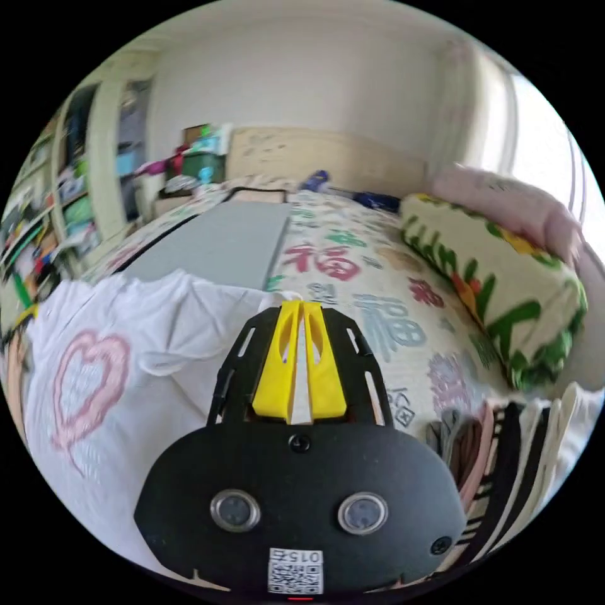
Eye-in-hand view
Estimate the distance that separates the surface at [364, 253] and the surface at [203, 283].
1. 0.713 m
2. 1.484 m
1
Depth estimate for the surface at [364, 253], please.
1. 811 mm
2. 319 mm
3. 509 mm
1
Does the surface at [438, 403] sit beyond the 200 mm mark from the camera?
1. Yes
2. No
1
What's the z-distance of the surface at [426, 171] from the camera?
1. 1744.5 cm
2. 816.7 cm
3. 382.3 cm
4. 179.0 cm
4
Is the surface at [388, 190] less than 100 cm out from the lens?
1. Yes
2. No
2
